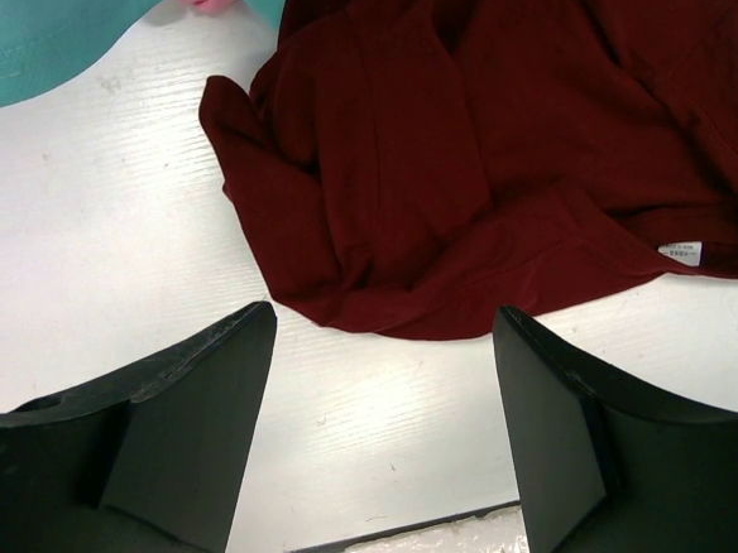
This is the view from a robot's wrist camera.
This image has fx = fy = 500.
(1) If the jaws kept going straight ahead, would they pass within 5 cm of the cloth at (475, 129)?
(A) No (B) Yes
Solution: A
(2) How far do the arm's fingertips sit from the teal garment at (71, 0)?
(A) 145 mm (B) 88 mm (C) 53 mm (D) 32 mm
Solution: A
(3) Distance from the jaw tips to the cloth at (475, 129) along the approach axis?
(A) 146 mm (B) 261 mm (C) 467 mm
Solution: A
